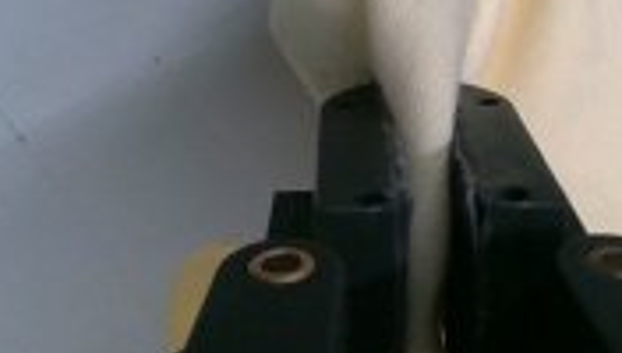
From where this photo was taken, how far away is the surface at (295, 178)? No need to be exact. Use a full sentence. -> The depth of the surface at (295, 178) is 6 inches.
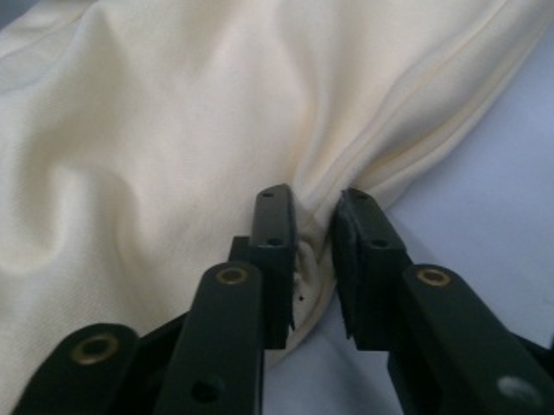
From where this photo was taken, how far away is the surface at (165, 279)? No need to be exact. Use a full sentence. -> The depth of the surface at (165, 279) is 5 inches.
